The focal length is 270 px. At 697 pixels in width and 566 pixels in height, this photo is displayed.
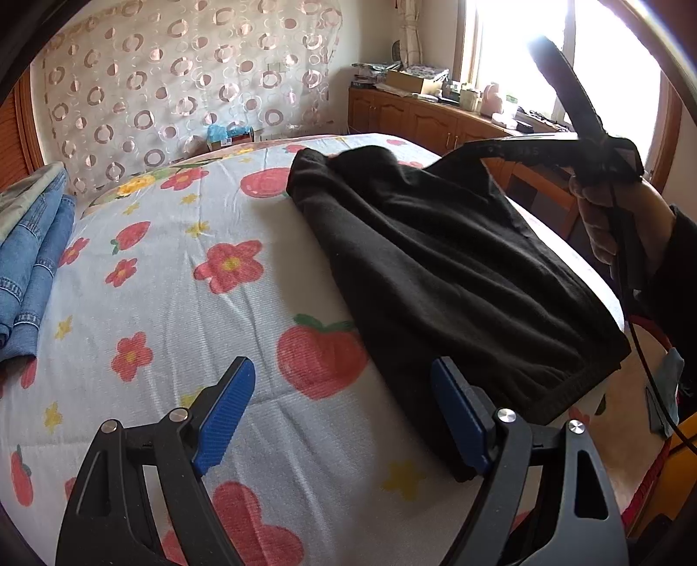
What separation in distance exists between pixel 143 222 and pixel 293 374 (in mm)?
238

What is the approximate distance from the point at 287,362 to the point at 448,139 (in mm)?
1493

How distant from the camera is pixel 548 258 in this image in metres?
0.182

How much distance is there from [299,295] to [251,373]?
6.9 cm

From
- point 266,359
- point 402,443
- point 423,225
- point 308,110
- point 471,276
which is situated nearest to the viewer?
point 402,443

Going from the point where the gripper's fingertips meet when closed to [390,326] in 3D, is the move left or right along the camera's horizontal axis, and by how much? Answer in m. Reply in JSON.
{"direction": "right", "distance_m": 0.027}

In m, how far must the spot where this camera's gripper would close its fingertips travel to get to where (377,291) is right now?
0.047

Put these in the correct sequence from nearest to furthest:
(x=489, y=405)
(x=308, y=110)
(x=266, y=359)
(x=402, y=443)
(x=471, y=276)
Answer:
1. (x=489, y=405)
2. (x=402, y=443)
3. (x=266, y=359)
4. (x=471, y=276)
5. (x=308, y=110)

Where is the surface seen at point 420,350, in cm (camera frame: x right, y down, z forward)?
(4.0, 2.9, 13.3)

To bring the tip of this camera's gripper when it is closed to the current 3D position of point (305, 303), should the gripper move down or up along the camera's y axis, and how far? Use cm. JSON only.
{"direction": "up", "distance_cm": 2.9}

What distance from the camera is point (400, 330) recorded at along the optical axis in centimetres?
14.1

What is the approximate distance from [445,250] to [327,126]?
205.6cm

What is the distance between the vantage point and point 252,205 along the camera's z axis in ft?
0.781

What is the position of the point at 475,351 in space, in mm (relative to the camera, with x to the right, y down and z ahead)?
(70, 30, 127)

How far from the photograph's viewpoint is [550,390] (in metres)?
0.113

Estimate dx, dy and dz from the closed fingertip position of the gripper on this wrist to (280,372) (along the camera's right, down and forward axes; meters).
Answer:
(-0.031, 0.006, 0.003)

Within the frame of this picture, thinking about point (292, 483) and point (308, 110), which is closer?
point (292, 483)

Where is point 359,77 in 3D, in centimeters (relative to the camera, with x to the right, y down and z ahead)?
(13.4, -163.4, 155.1)

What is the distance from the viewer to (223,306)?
0.160 meters

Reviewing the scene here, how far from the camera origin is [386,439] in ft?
0.368

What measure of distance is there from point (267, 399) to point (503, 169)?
4.353 feet

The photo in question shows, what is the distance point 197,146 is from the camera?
147.4 cm

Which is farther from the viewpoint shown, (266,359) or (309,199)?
(309,199)

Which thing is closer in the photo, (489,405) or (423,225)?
(489,405)

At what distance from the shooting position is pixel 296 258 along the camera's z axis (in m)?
0.191

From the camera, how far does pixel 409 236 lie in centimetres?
19.4

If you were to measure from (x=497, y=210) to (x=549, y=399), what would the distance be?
0.587 feet
